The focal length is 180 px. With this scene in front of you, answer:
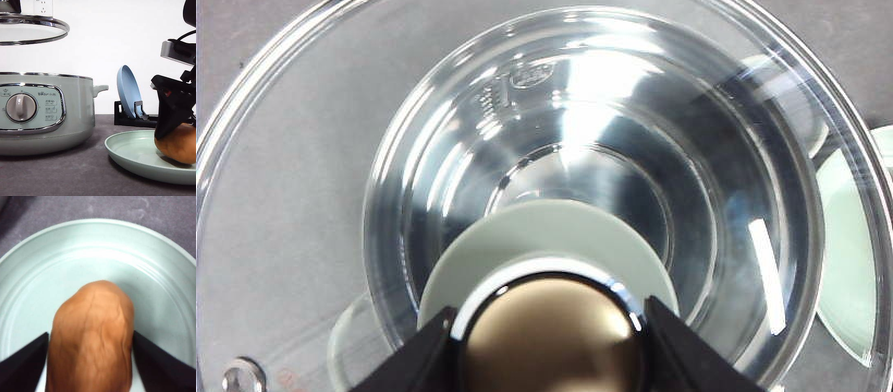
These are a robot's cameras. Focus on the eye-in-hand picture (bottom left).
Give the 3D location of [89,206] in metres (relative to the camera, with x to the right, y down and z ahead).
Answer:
(-0.008, -0.089, 0.186)

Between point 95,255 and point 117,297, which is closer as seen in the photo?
point 117,297

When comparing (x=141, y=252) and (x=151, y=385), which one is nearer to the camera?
(x=151, y=385)

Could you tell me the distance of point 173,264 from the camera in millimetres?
143

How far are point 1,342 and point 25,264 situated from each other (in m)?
0.072

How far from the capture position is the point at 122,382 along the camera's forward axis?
93 millimetres

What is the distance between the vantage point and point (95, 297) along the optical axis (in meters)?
0.105

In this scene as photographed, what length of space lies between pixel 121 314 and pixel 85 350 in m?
0.027

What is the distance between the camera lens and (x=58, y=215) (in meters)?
0.189

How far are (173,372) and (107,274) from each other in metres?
0.099

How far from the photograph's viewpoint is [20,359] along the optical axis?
8.6 centimetres

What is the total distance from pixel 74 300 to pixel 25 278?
0.080 meters

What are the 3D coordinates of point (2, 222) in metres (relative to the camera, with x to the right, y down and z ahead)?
(-0.104, -0.077, 0.197)

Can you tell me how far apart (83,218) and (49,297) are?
0.284 ft

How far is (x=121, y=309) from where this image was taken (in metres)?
0.102

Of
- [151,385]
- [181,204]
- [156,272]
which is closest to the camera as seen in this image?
[151,385]

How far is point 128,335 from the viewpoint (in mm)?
101

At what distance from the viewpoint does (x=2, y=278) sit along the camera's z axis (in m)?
0.158

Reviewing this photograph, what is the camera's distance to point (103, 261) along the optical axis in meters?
0.163

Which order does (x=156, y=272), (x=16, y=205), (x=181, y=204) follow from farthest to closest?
(x=16, y=205) → (x=181, y=204) → (x=156, y=272)

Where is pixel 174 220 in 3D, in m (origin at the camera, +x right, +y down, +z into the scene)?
(0.069, -0.066, 0.170)

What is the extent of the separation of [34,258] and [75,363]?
0.108 meters

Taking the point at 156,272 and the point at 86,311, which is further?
the point at 156,272
